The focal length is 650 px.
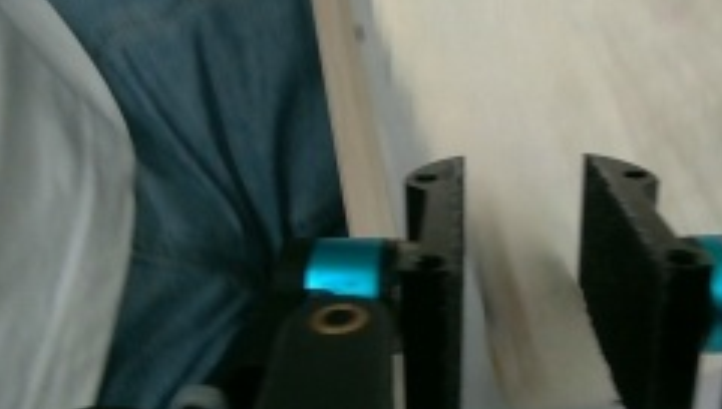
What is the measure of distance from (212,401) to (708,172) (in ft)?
0.420

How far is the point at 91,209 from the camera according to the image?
0.242 meters

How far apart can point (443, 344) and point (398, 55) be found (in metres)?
0.104

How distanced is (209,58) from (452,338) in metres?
0.244

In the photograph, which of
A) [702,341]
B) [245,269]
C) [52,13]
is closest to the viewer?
[702,341]

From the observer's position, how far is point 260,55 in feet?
0.982

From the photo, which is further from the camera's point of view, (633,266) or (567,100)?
(567,100)

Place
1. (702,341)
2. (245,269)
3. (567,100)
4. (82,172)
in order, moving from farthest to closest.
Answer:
(245,269) > (82,172) > (567,100) > (702,341)

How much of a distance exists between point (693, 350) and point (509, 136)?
0.299 ft

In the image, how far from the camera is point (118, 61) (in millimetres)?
294

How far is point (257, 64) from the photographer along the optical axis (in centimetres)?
29.8

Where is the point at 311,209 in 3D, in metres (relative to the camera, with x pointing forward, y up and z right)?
(0.299, -0.002, -0.021)

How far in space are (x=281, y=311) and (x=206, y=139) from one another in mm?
217

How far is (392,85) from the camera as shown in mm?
162

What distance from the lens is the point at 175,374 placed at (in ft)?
0.786

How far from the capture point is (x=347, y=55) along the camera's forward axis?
0.565 feet

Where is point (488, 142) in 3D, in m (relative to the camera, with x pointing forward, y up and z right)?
(0.153, 0.015, 0.031)

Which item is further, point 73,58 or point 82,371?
point 73,58

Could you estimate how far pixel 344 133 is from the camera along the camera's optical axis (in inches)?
6.57

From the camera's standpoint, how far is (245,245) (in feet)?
0.935

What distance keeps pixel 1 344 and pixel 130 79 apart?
12.4 centimetres

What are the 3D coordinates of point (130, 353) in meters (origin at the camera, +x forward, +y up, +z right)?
(0.241, -0.052, -0.079)

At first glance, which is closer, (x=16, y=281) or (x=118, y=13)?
(x=16, y=281)
